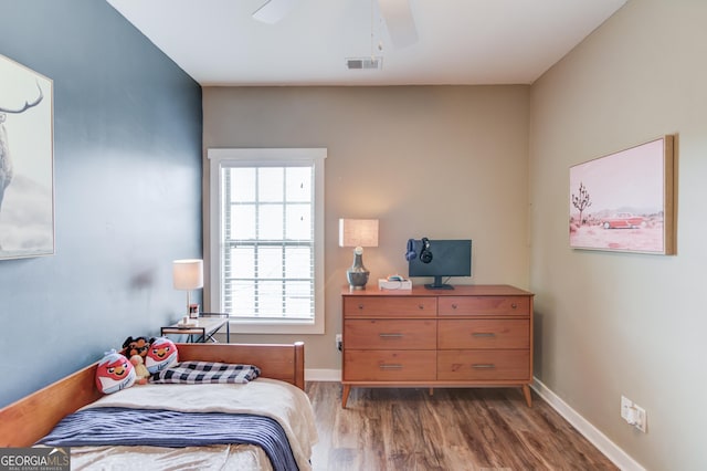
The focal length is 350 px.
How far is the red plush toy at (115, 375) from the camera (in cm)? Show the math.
Edge pixels: (112, 350), (112, 393)
Actual size ~ 22.8 cm
Size in the image = 393 - 350 = 43 px
Depth = focal length * actual size / size in the image = 350 * 22.8 / 43 = 185.6 cm
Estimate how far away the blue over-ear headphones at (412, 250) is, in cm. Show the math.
Edge pixels: (413, 238), (410, 262)
Actual size ~ 20.4 cm
Size in the image = sqrt((413 - 410)**2 + (262 - 238)**2) = 24 px
Depth = focal length * actual size / size in the image = 350 * 20.4 / 24 = 297.5 cm
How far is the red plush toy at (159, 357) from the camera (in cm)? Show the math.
Edge pixels: (161, 337), (160, 371)
Actual size ~ 19.9 cm
Size in the image = sqrt((161 - 160)**2 + (371 - 337)**2) = 34 px
Depth = focal length * actual size / size in the image = 350 * 19.9 / 34 = 204.9 cm
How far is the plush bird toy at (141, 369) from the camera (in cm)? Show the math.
Edge pixels: (136, 354), (144, 384)
Actual size ~ 17.6 cm
Size in the image = sqrt((144 - 136)**2 + (384 - 354)**2) = 31 px
Depth = focal length * actual size / size in the image = 350 * 17.6 / 31 = 198.7 cm
